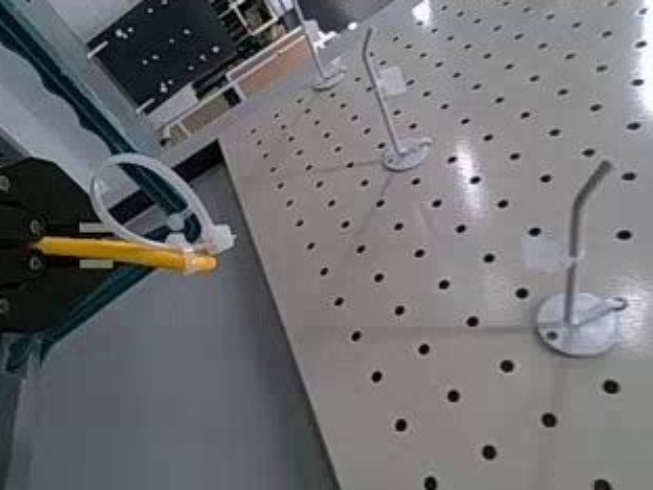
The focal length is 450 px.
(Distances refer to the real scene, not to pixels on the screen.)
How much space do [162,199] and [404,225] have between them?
0.16m

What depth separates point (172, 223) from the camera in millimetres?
225

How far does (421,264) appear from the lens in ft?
0.91

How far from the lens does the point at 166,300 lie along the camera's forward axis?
402 millimetres

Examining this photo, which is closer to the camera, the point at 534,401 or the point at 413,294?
the point at 534,401

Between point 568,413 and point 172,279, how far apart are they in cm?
33.3

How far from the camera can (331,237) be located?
0.32 m

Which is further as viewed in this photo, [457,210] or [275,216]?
[275,216]

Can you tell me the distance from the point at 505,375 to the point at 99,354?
343mm

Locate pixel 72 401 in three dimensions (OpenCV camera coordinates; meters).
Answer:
(-0.219, 0.135, 0.374)

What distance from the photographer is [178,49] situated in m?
4.30

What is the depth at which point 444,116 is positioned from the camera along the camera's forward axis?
0.35 metres

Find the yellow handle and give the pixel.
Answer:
(134, 254)

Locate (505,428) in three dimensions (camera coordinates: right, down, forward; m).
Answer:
(0.078, 0.080, 0.202)

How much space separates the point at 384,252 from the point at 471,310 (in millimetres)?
71

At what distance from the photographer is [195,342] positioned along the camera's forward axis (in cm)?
35.4

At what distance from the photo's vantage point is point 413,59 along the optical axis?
1.404ft

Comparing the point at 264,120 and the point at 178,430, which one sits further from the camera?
the point at 264,120
